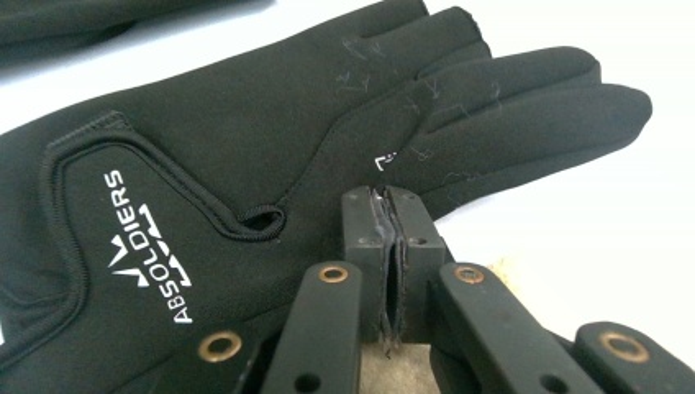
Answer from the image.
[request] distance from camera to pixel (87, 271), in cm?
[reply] It's roughly 10.2 cm from the lens.
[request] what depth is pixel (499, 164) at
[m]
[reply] I'd estimate 0.142 m.
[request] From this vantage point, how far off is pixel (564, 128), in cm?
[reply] 14.4 cm from the camera.
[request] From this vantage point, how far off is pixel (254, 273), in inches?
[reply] Estimated at 4.4 in.
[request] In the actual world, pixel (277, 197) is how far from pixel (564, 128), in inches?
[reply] About 4.6 in, straight-line.
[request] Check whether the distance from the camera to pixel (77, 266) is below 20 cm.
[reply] Yep
